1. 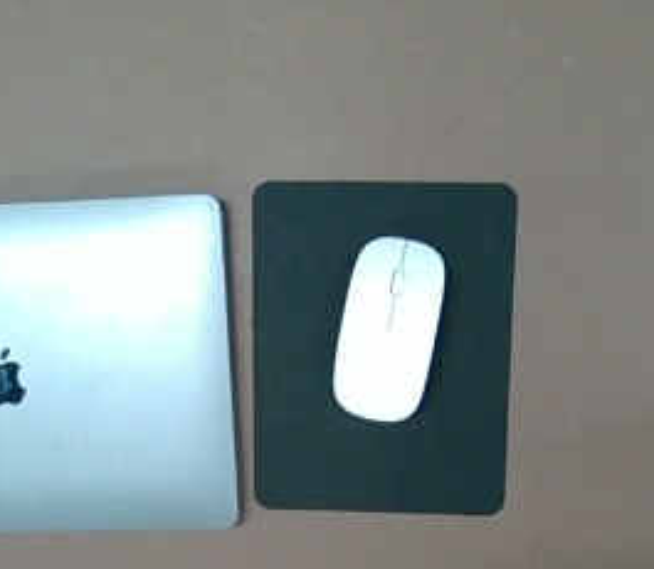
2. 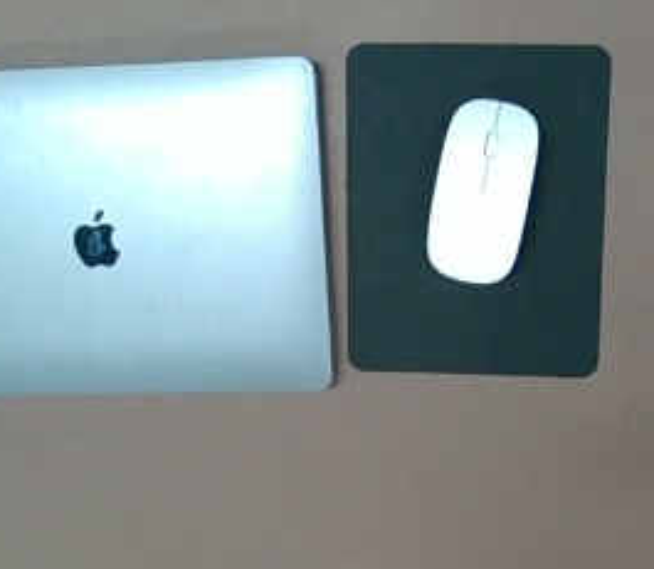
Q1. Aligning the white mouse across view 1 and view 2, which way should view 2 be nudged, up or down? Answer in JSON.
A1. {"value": "down"}

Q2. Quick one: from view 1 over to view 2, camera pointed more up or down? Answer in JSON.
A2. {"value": "down"}

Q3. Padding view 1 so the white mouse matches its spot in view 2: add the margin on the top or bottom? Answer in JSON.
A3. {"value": "bottom"}

